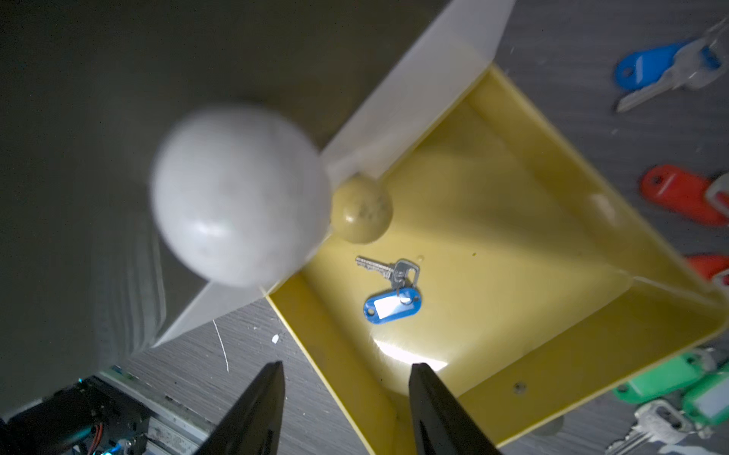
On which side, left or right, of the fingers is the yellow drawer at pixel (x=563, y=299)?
Right
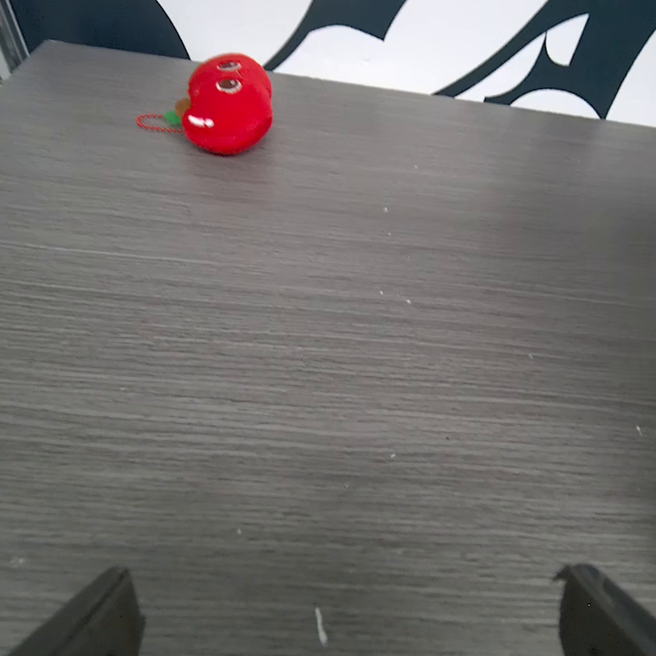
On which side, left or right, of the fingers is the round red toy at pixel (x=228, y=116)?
Left
